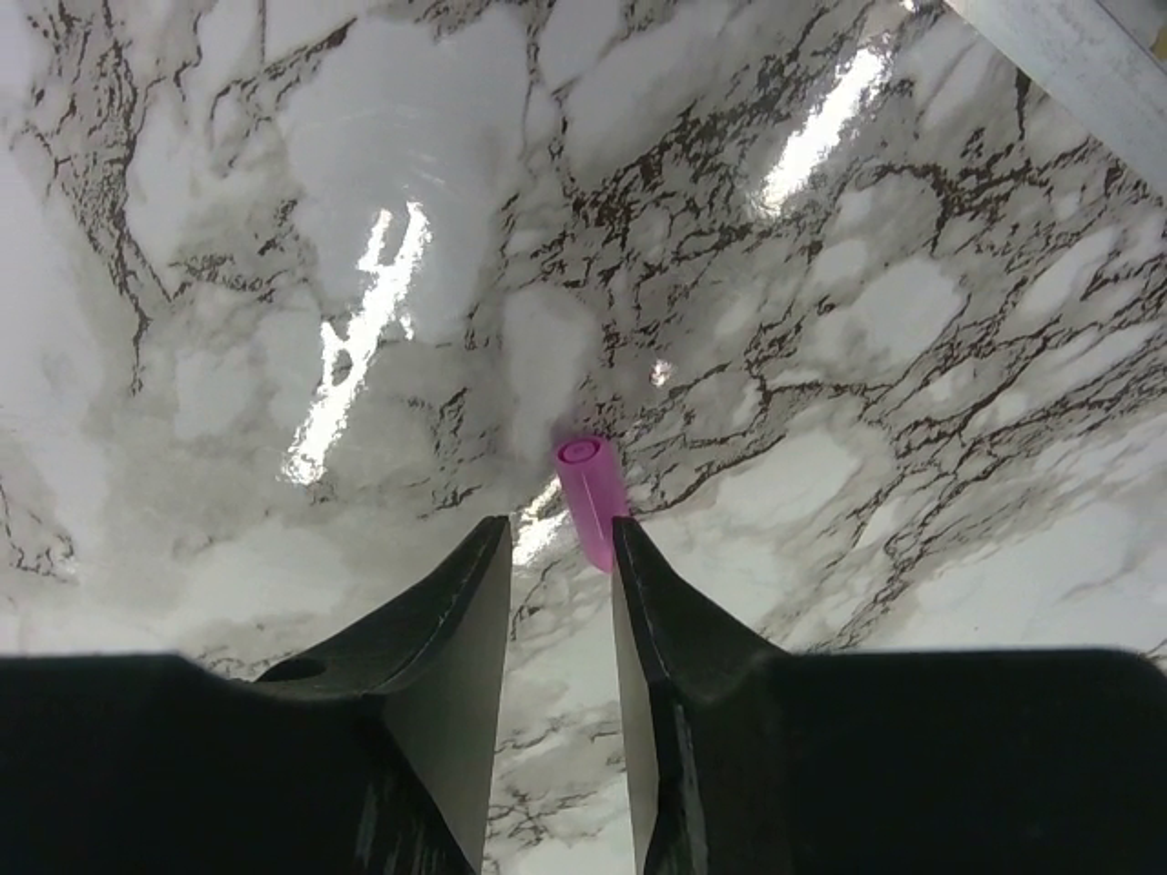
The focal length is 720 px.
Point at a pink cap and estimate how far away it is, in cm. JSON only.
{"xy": [586, 489], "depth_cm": 15.2}
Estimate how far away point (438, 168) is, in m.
0.123
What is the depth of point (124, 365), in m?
0.140
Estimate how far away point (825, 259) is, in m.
0.136
